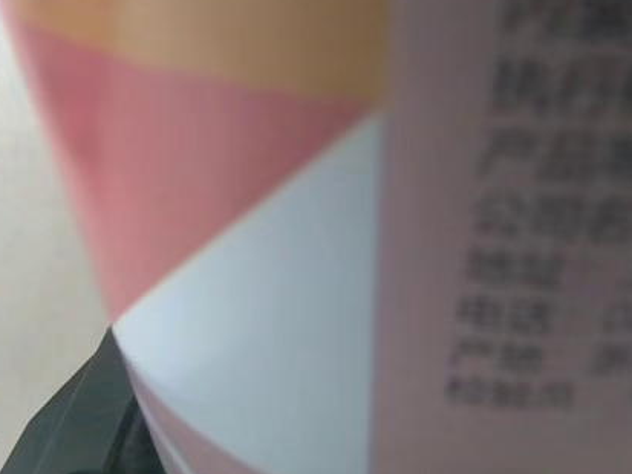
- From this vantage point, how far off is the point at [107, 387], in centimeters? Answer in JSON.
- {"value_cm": 6.7}
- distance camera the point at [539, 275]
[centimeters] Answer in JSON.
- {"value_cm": 4.5}
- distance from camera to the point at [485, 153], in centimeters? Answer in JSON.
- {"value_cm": 4.2}
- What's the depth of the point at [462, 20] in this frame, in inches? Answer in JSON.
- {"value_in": 1.5}
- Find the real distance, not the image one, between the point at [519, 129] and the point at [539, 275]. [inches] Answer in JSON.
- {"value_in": 0.5}
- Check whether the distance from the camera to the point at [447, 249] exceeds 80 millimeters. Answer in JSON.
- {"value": false}
